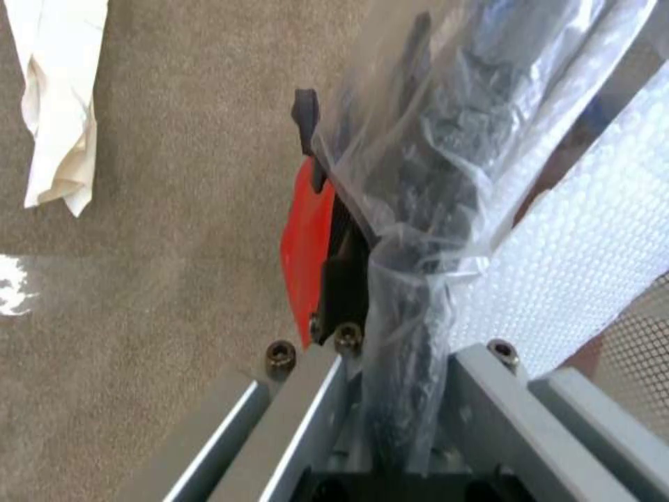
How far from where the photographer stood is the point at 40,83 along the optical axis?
32.0 centimetres

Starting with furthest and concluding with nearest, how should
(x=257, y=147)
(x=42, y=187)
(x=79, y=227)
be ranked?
(x=257, y=147), (x=79, y=227), (x=42, y=187)

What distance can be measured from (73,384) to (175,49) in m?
0.291

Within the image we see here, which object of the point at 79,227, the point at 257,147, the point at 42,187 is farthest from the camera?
the point at 257,147

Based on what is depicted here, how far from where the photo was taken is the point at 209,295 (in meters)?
0.390

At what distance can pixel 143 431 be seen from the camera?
36.2 centimetres

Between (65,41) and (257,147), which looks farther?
(257,147)

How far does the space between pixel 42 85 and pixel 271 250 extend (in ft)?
0.829

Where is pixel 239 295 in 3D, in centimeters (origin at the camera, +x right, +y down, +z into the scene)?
(-11.2, 4.0, 40.4)

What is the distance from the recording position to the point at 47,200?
0.311m

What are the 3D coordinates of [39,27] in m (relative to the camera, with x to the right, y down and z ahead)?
(-0.275, -0.157, 0.316)

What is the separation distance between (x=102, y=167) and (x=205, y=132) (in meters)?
0.109

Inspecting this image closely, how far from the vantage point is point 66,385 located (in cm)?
33.8

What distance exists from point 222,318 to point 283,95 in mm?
222

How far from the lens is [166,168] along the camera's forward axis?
37.8cm

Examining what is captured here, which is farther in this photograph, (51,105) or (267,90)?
(267,90)

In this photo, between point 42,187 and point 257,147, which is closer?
point 42,187

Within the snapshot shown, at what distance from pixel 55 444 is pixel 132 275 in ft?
0.459

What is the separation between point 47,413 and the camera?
33.2 cm

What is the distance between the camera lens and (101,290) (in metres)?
0.353

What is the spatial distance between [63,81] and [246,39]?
19.5 centimetres

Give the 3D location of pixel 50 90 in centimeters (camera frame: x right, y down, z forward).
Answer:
(-26.6, -11.3, 31.7)

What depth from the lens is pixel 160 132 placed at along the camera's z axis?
1.242ft
